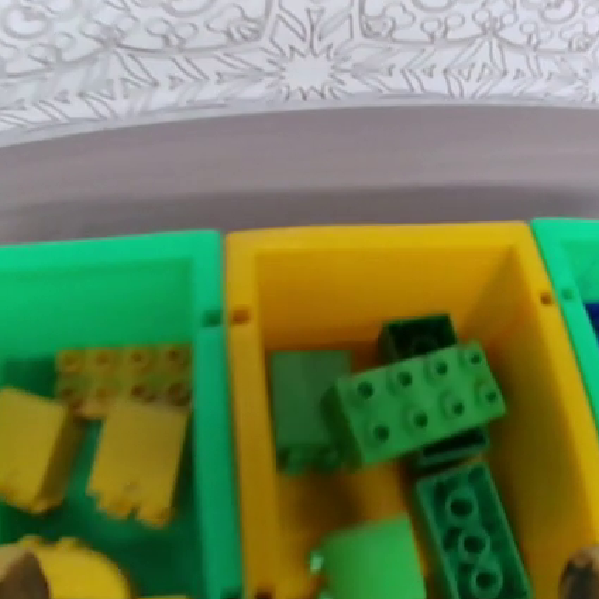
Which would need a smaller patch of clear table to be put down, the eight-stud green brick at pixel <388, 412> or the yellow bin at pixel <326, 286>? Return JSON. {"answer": "the eight-stud green brick"}
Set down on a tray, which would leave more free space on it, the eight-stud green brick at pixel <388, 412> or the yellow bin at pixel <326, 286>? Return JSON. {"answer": "the eight-stud green brick"}
